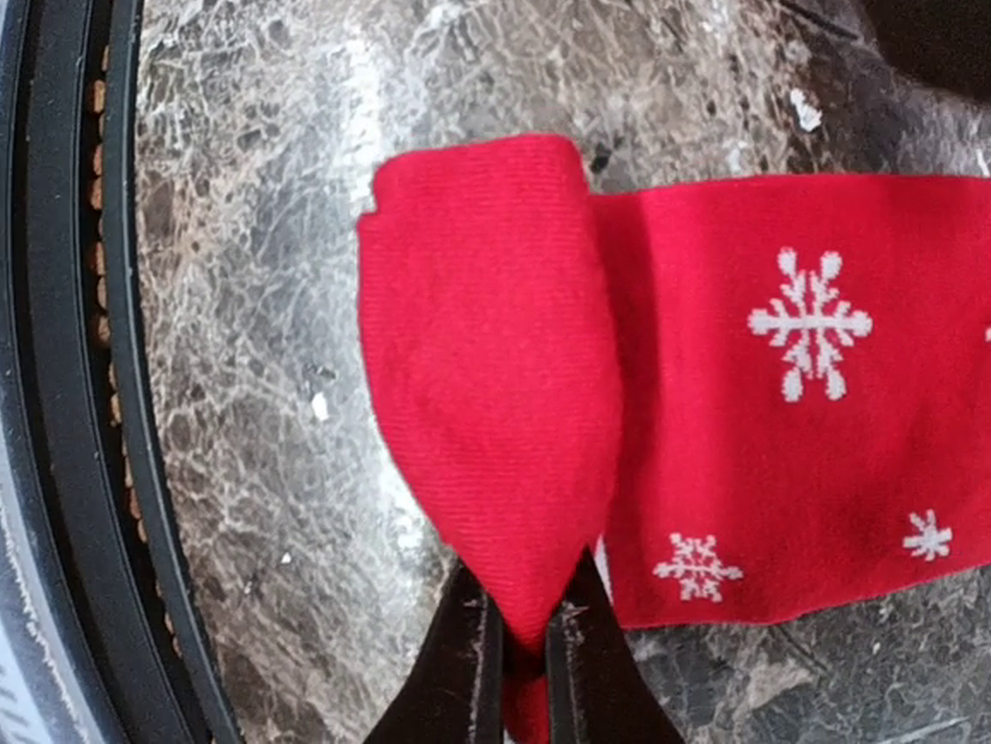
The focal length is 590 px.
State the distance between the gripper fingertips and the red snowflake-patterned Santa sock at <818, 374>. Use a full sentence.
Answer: From the fingertips, the distance to the red snowflake-patterned Santa sock at <818, 374> comes to 54 mm.
